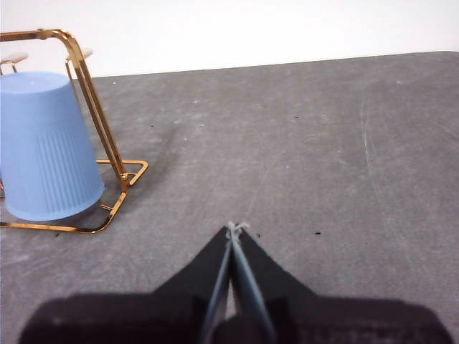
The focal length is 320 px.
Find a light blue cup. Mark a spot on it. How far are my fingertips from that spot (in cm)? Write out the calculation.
Where the fingertips would meet: at (237, 248), depth: about 12.3 cm
Light blue cup: at (51, 179), depth: about 26.2 cm
Ahead = object depth - fingertip depth = 26.2 - 12.3 = 13.9 cm
Right of the fingertips: about -14.9 cm
Down from the fingertips: about -2.3 cm
Total distance = sqrt(ahead^2 + right^2 + down^2) = sqrt(13.9^2 + (-14.9)^2 + (-2.3)^2) = 20.5 cm
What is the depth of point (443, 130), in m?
0.41
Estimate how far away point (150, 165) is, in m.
0.41
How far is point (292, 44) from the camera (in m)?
0.70
